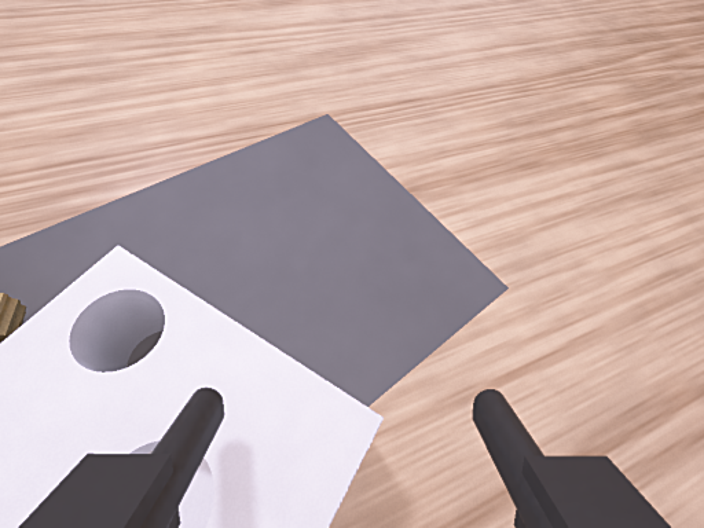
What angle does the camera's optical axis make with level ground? 59 deg
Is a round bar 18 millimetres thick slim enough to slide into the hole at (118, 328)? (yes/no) yes
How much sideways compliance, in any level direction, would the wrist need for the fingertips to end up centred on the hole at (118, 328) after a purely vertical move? 104 millimetres
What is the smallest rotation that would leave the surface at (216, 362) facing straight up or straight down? 0 deg
